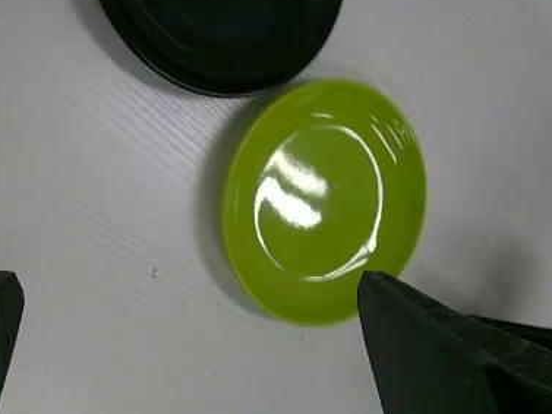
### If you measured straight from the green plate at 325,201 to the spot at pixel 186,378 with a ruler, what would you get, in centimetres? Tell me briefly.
Roughly 13.8 centimeters.

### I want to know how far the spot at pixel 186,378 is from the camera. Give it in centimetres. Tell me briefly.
Roughly 33.4 centimeters from the viewpoint.

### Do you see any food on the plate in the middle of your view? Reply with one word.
No

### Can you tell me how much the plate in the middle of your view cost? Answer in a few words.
I can't tell its price.

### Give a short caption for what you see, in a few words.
Green plate beside a black dish

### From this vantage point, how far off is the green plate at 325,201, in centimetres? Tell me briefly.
36.5 centimeters or so.

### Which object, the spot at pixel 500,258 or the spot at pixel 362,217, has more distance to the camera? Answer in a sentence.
The spot at pixel 500,258, it's more distant.

